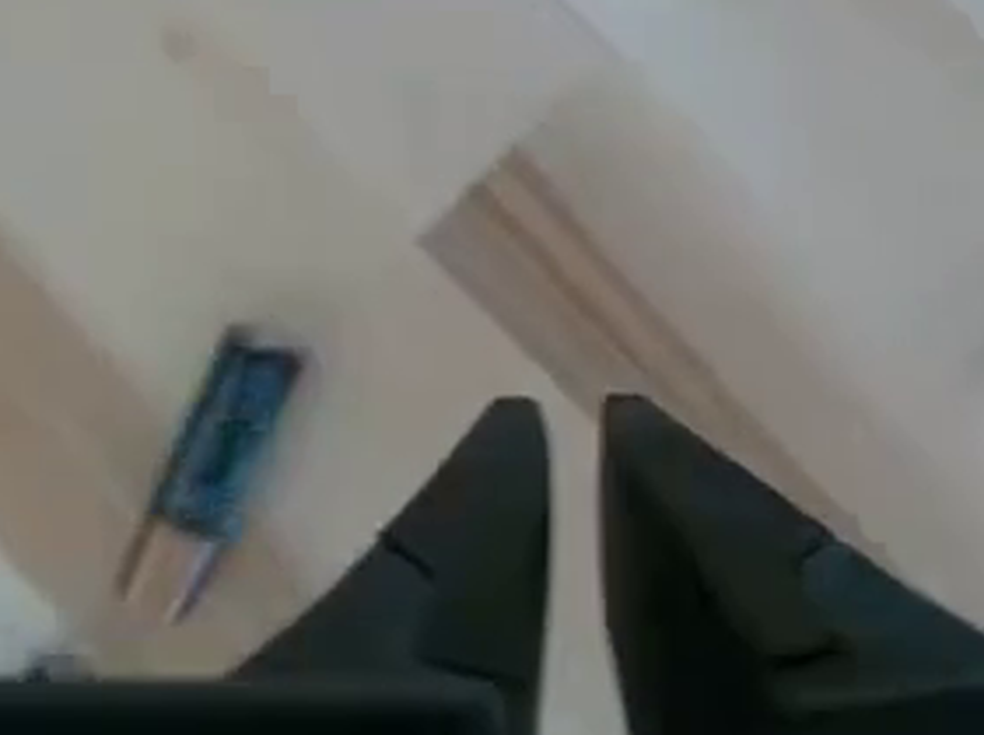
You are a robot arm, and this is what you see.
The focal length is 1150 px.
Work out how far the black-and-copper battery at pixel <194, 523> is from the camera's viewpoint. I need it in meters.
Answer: 0.193 m
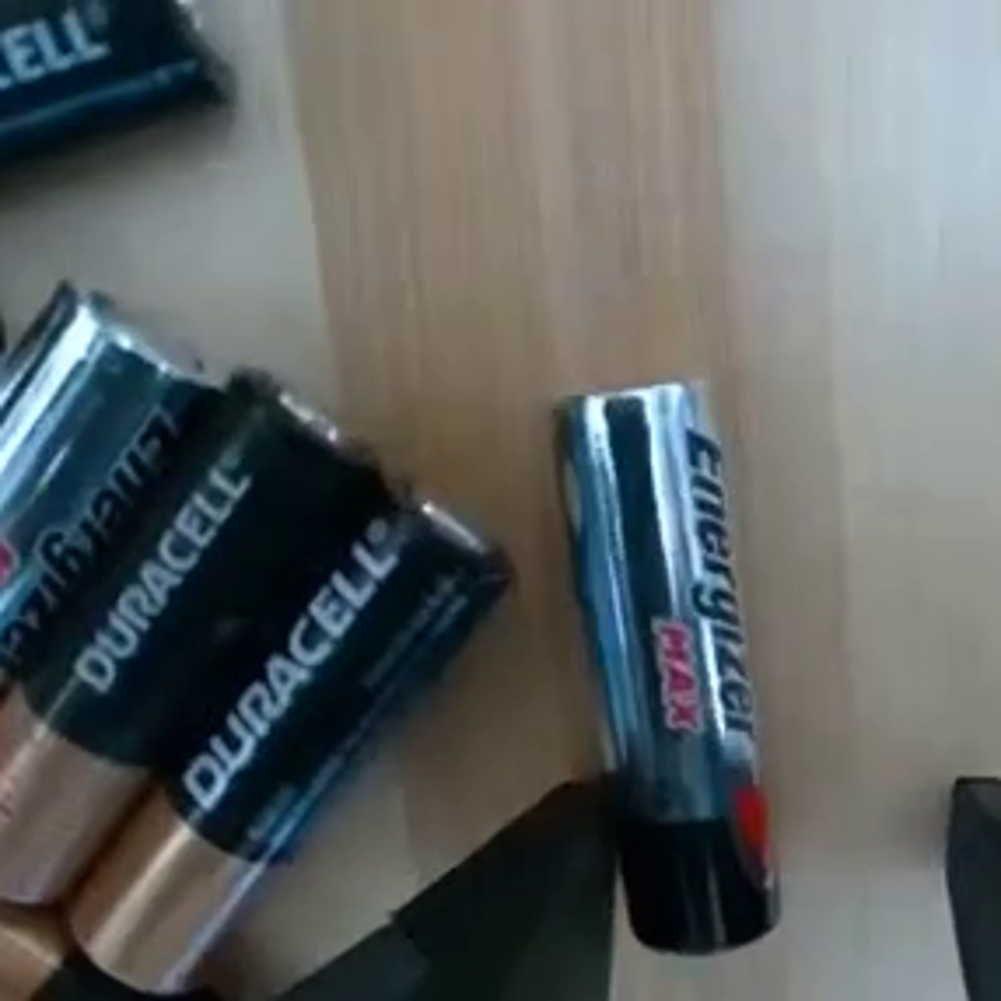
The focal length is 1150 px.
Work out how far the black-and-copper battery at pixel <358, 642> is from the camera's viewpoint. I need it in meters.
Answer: 0.091 m
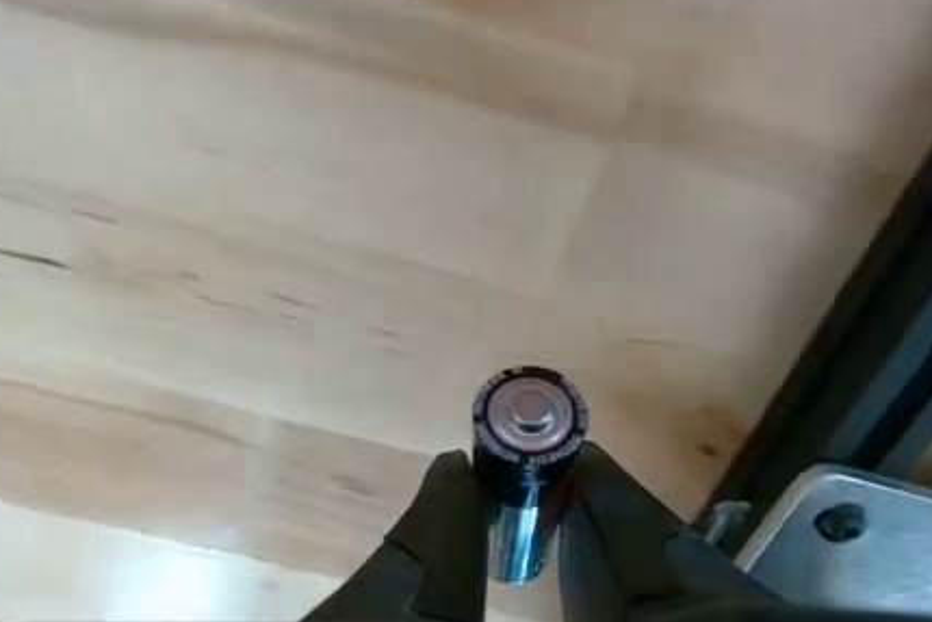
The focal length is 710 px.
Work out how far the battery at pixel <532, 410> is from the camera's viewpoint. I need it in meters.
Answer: 0.091 m
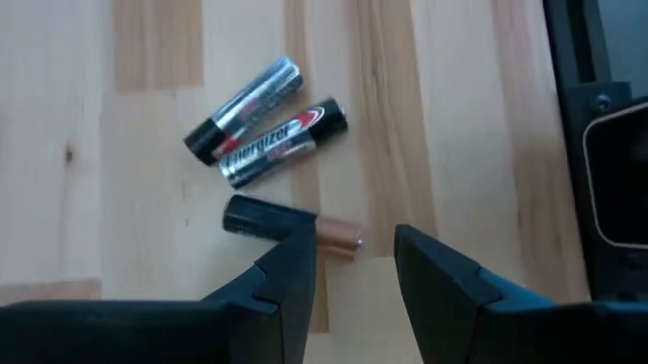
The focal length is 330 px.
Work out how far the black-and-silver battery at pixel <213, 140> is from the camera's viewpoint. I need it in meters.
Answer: 0.118 m
